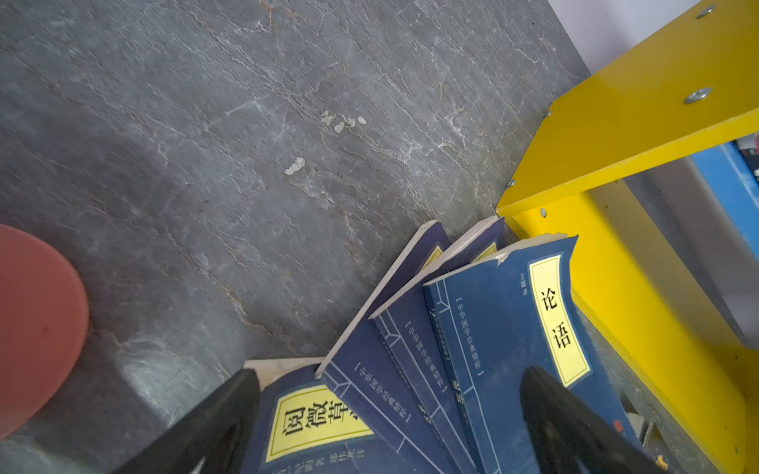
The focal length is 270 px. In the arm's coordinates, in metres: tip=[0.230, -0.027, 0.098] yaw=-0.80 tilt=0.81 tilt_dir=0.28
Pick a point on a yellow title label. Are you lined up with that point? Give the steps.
Yellow title label: pixel (570, 361)
Going straight down, the gripper lands at: (330, 356)
Gap right in the picture ≈ 0.184 m
Gap up in the picture ≈ -0.016 m
Picture right, in the arm's axes = (cos(yaw), sin(yaw)) = (cos(-0.80), sin(-0.80)) = (0.697, -0.717)
Picture up, in the arm's axes = (-sin(yaw), cos(yaw)) = (0.717, 0.697)
Move = gap right * picture right + gap up * picture up = 0.184 * (0.697, -0.717) + (-0.016) * (0.717, 0.697) = (0.117, -0.143) m
New position = tip + move = (0.230, -0.027) + (0.117, -0.143) = (0.347, -0.170) m
Length of the move = sqrt(0.117^2 + (-0.143)^2) = 0.185 m
Lined up (within 0.02 m)? 0.185 >= 0.02, so no
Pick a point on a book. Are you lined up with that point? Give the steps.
Book: pixel (510, 293)
Going straight down, the gripper lands at: (330, 356)
Gap right in the picture ≈ 0.125 m
Gap up in the picture ≈ 0.032 m
Picture right, in the arm's axes = (cos(yaw), sin(yaw)) = (cos(-0.80), sin(-0.80)) = (0.697, -0.717)
Picture up, in the arm's axes = (-sin(yaw), cos(yaw)) = (0.717, 0.697)
Move = gap right * picture right + gap up * picture up = 0.125 * (0.697, -0.717) + 0.032 * (0.717, 0.697) = (0.110, -0.067) m
New position = tip + move = (0.230, -0.027) + (0.110, -0.067) = (0.340, -0.094) m
Length of the move = sqrt(0.110^2 + (-0.067)^2) = 0.129 m
Lined up (within 0.02 m)? 0.129 >= 0.02, so no
